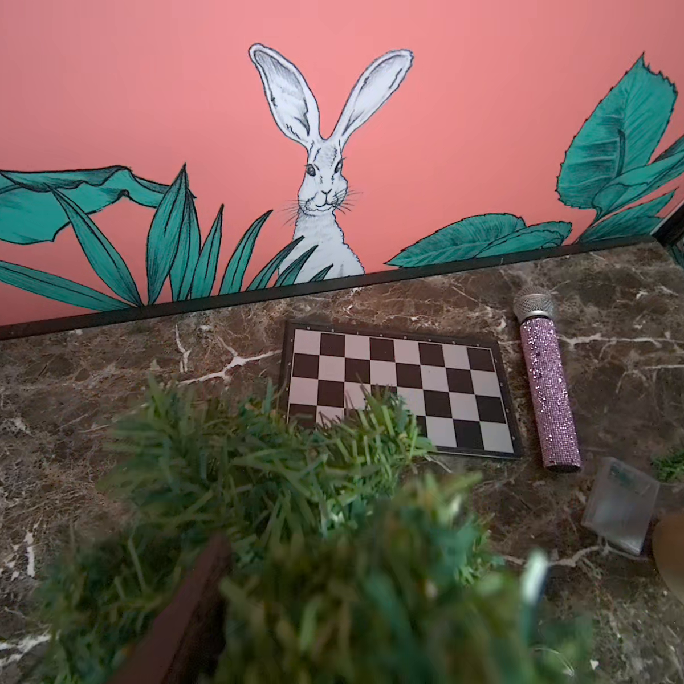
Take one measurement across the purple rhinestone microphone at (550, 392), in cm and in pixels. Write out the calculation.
Physical size ≈ 23.3 cm
Opposite edges: (530, 287), (565, 471)
Size in the image = √((565 − 530)² + (471 − 287)²) = 187 px
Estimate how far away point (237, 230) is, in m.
0.50
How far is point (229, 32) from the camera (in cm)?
33.7
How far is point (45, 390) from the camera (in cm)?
46.3
